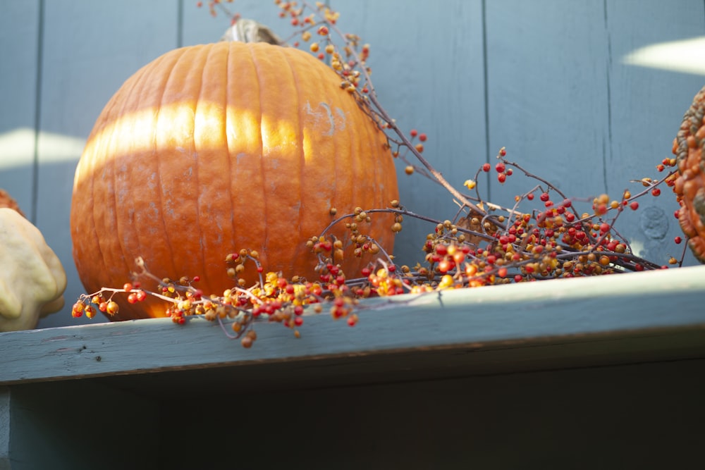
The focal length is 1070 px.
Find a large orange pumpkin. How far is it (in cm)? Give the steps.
Location: (225, 169)
Opposite edges: (70, 217), (375, 124)
Span in the image = sqrt((375 - 70)**2 + (217 - 124)**2) = 319 px
Physical span ~ 29.0 cm
Distance = focal length * physical span / span in the image = 1070 * 29.0 / 319 = 97.3 cm
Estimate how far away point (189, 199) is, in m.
0.953
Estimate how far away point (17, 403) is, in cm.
89.9
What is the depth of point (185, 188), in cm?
95.4
